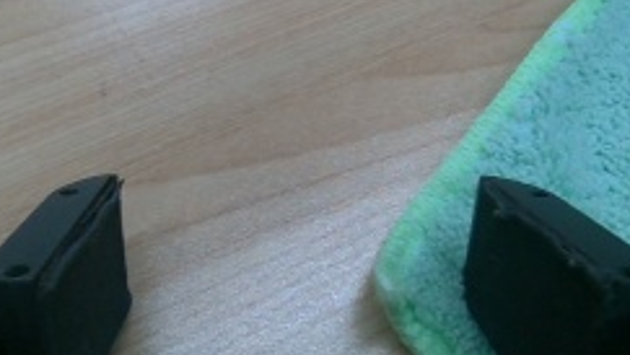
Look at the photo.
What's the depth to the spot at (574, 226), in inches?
3.1 inches

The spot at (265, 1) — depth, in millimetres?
144 millimetres

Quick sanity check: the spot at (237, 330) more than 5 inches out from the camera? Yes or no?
no

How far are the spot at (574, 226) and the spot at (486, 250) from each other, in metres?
0.015 metres

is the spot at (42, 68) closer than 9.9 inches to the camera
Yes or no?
yes

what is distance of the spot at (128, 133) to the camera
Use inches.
4.7 inches

